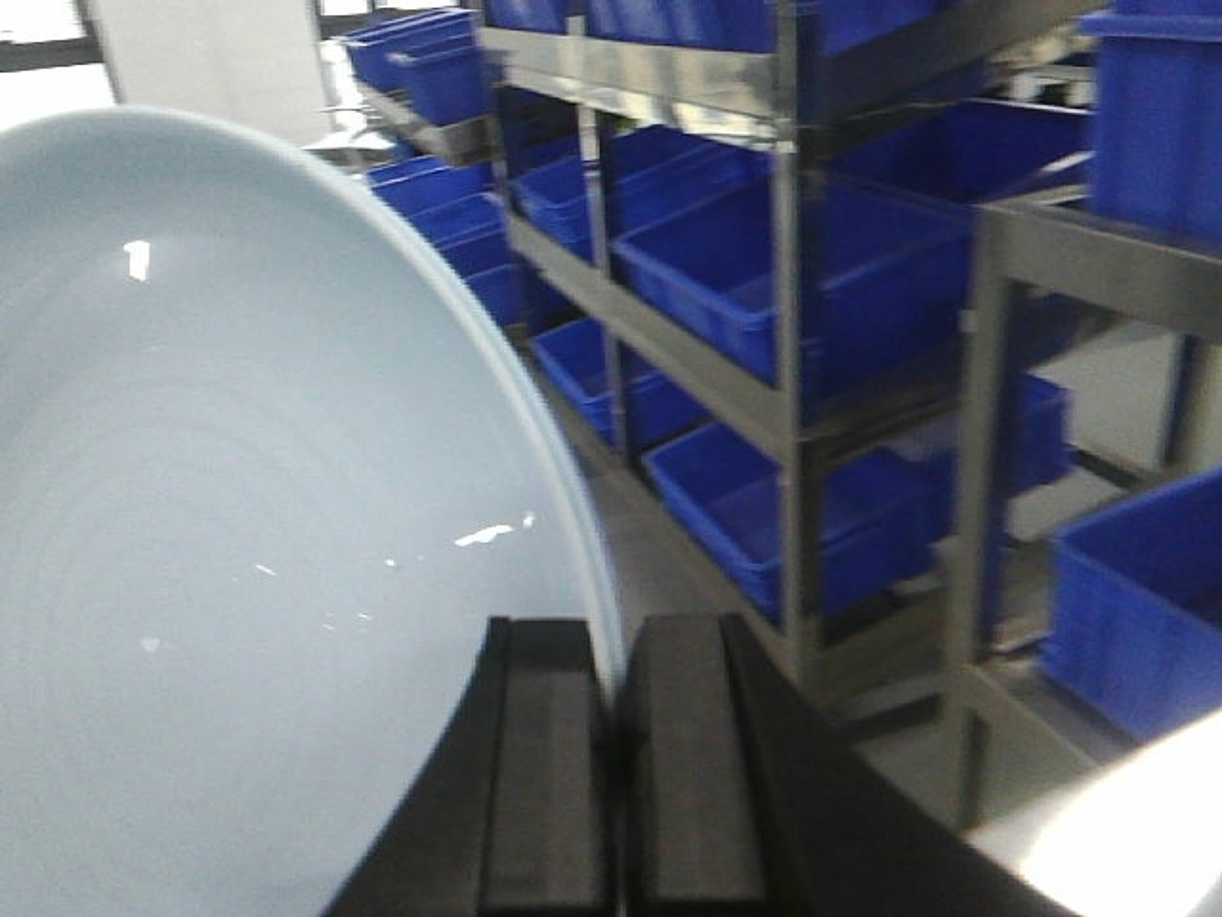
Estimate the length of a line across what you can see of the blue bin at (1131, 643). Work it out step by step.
Physical span ≈ 24.7 cm
Opposite edges: (1131, 501), (1131, 732)
Apparent span = 732 − 501 = 231 px
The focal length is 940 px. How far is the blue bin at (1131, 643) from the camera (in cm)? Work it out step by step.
Distance from the camera = focal length × physical span ÷ apparent span = 940 × 24.7 ÷ 231 = 100.5 cm
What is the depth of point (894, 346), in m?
1.362
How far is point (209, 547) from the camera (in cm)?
16.6
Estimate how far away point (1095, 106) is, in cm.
74.1
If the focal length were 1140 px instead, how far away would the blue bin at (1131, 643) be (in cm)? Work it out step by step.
Distance from the camera = focal length × physical span ÷ apparent span = 1140 × 24.7 ÷ 231 = 121.9 cm
